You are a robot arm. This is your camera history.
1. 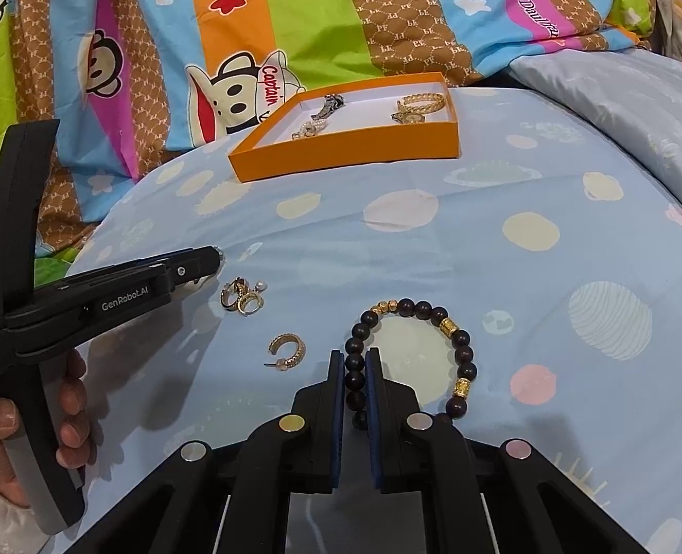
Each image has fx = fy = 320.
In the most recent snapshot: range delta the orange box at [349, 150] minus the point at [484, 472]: 18.7 centimetres
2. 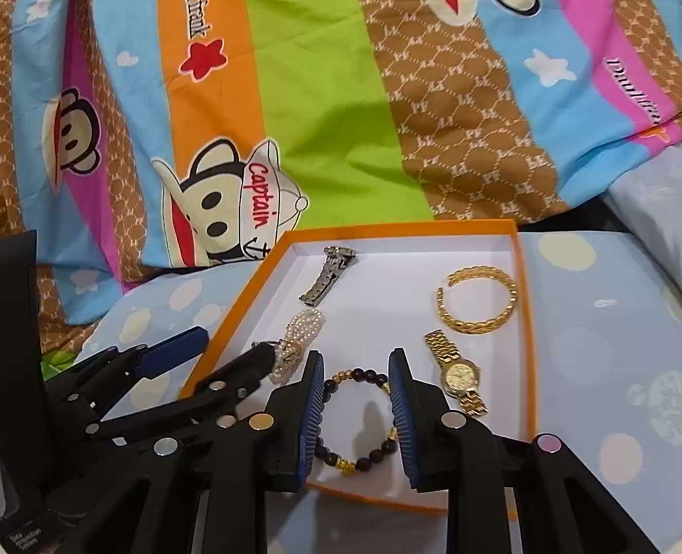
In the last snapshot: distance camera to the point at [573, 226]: 25.2 centimetres
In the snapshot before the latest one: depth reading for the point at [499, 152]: 22.4 centimetres
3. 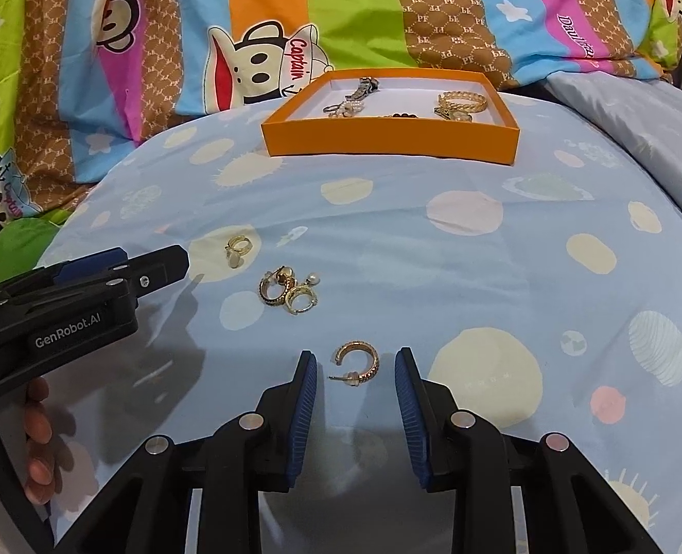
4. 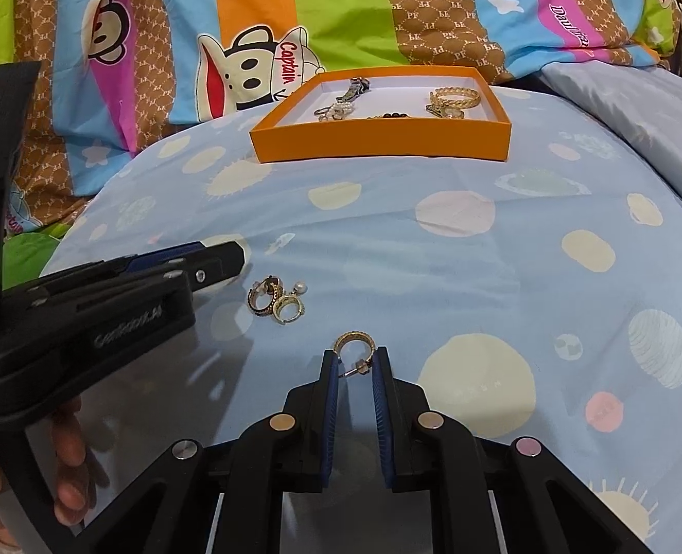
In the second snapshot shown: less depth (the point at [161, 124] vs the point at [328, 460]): The point at [328, 460]
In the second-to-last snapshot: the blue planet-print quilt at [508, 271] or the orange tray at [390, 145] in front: The blue planet-print quilt
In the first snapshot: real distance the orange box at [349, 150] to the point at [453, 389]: 20.2 centimetres
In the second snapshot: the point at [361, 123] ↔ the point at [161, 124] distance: 26.5 centimetres
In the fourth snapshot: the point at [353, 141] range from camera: 22.7 centimetres
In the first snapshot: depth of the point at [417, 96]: 34.0 centimetres
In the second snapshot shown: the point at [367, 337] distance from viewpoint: 21.7 centimetres
